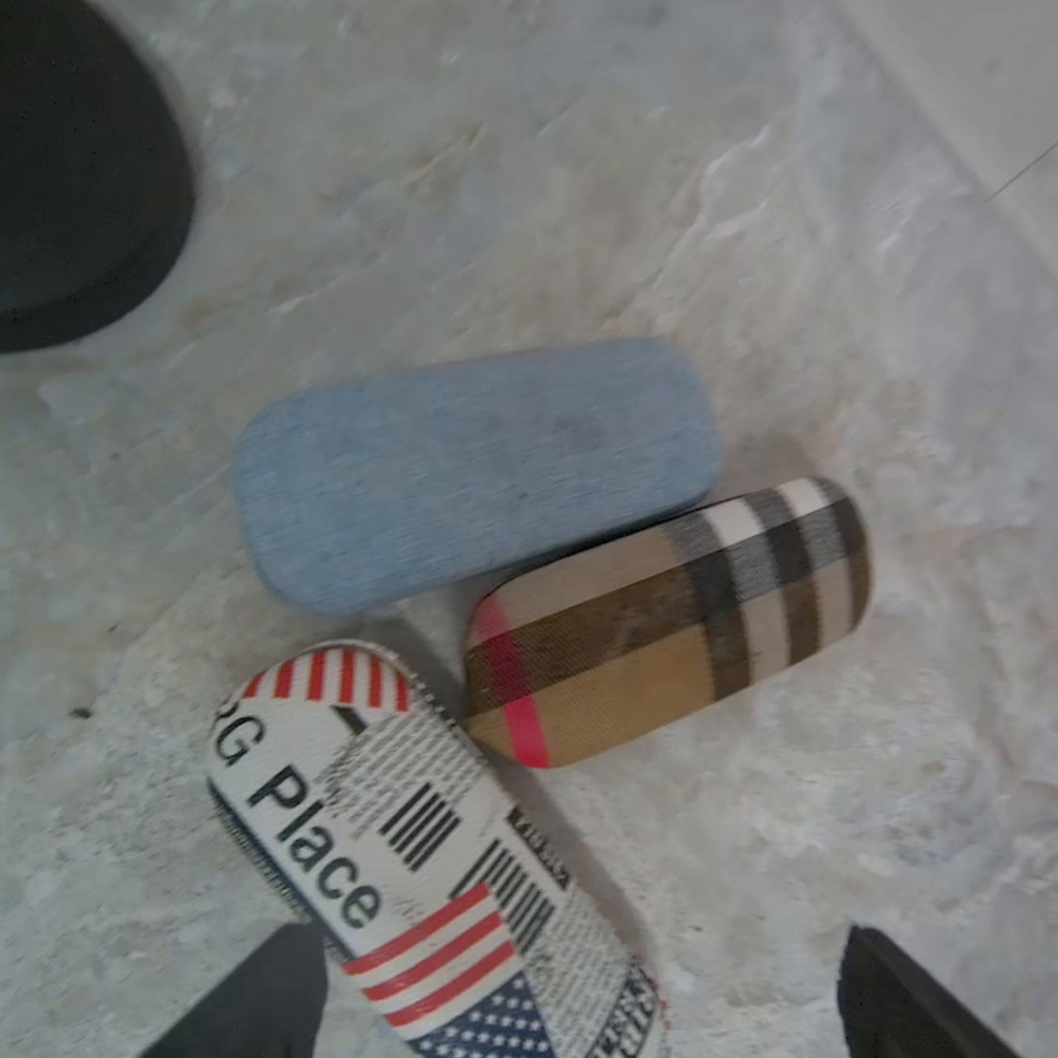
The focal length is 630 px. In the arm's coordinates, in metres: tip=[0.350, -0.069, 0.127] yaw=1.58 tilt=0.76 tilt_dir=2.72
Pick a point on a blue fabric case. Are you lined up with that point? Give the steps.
Blue fabric case: pixel (481, 474)
Spot straight below the gripper: (471, 846)
Gap right in the image ≈ -0.001 m
Gap up in the image ≈ 0.099 m
Image right, in the arm's axes = (cos(yaw), sin(yaw)) = (cos(1.58), sin(1.58)) = (-0.009, 1.000)
Image up, in the arm's axes = (-sin(yaw), cos(yaw)) = (-1.000, -0.009)
Move = gap right × image right + gap up × image up = -0.001 × (-0.009, 1.000) + 0.099 × (-1.000, -0.009) = (-0.099, -0.002) m
Target = tip + move = (0.350, -0.069) + (-0.099, -0.002) = (0.251, -0.071) m
Length of the move = √((-0.099)² + (-0.002)²) = 0.099 m
Lined up (within 0.02 m)? 0.099 ≥ 0.02, so no
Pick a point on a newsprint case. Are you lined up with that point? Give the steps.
Newsprint case: pixel (432, 871)
Spot straight below the gripper: (471, 846)
Gap right in the image ≈ -0.010 m
Gap up in the image ≈ -0.005 m
Image right, in the arm's axes = (cos(yaw), sin(yaw)) = (cos(1.58), sin(1.58)) = (-0.009, 1.000)
Image up, in the arm's axes = (-sin(yaw), cos(yaw)) = (-1.000, -0.009)
Move = gap right × image right + gap up × image up = -0.010 × (-0.009, 1.000) + (-0.005) × (-1.000, -0.009) = (0.005, -0.010) m
Target = tip + move = (0.350, -0.069) + (0.005, -0.010) = (0.355, -0.079) m
Length of the move = √(0.005² + (-0.010)²) = 0.011 m
Lined up (within 0.02 m)? 0.011 < 0.02, so yes
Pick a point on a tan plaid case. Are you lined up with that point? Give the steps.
Tan plaid case: pixel (667, 625)
Spot straight below the gripper: (471, 846)
Gap right in the image ≈ 0.059 m
Gap up in the image ≈ 0.058 m
Image right, in the arm's axes = (cos(yaw), sin(yaw)) = (cos(1.58), sin(1.58)) = (-0.009, 1.000)
Image up, in the arm's axes = (-sin(yaw), cos(yaw)) = (-1.000, -0.009)
Move = gap right × image right + gap up × image up = 0.059 × (-0.009, 1.000) + 0.058 × (-1.000, -0.009) = (-0.059, 0.058) m
Target = tip + move = (0.350, -0.069) + (-0.059, 0.058) = (0.291, -0.011) m
Length of the move = √((-0.059)² + 0.058²) = 0.083 m
Lined up (within 0.02 m)? 0.083 ≥ 0.02, so no
